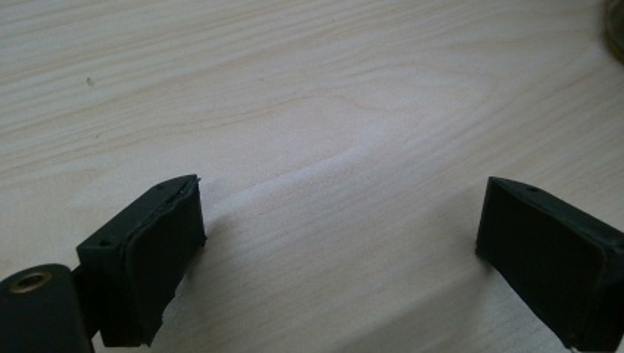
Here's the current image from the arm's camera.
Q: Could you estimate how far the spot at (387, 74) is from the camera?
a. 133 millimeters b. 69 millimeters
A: a
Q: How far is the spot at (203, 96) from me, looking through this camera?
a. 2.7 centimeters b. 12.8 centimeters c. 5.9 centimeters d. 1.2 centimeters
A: b
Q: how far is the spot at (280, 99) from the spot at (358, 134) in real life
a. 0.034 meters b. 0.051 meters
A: a
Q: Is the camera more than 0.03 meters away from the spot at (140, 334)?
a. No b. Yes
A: b
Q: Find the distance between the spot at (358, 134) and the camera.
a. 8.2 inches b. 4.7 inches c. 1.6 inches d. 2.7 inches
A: b
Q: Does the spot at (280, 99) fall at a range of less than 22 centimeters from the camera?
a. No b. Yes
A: b
